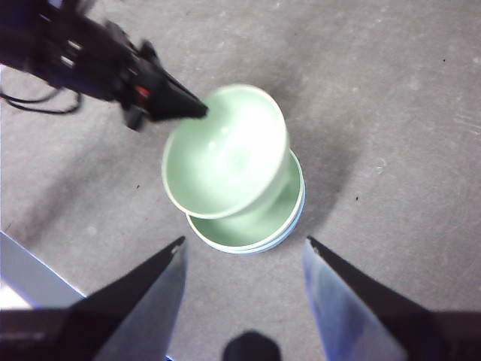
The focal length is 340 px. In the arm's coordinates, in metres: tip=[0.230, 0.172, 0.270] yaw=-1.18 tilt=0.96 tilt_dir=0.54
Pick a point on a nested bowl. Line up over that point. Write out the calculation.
Nested bowl: at (248, 229)
Where the gripper would land: (296, 340)
Offset right in the image ≈ -0.042 m
Offset up in the image ≈ 0.107 m
Image right, in the arm's axes = (cos(yaw), sin(yaw)) = (cos(-1.18), sin(-1.18)) = (0.381, -0.925)
Image up, in the arm's axes = (-sin(yaw), cos(yaw)) = (0.925, 0.381)
Move = offset right × image right + offset up × image up = -0.042 × (0.381, -0.925) + 0.107 × (0.925, 0.381) = (0.083, 0.080) m
Goal = tip + move = (0.230, 0.172) + (0.083, 0.080) = (0.313, 0.252) m
Length of the move = √(0.083² + 0.080²) = 0.115 m
Lined up to begin with (within 0.02 m)? 0.115 ≥ 0.02, so no
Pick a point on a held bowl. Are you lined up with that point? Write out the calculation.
Held bowl: at (226, 150)
Where the gripper would land: (296, 340)
Offset right in the image ≈ -0.055 m
Offset up in the image ≈ 0.175 m
Image right, in the arm's axes = (cos(yaw), sin(yaw)) = (cos(-1.18), sin(-1.18)) = (0.381, -0.925)
Image up, in the arm's axes = (-sin(yaw), cos(yaw)) = (0.925, 0.381)
Move = offset right × image right + offset up × image up = -0.055 × (0.381, -0.925) + 0.175 × (0.925, 0.381) = (0.141, 0.118) m
Goal = tip + move = (0.230, 0.172) + (0.141, 0.118) = (0.371, 0.290) m
Length of the move = √(0.141² + 0.118²) = 0.184 m
Lined up (within 0.02 m)? 0.184 ≥ 0.02, so no
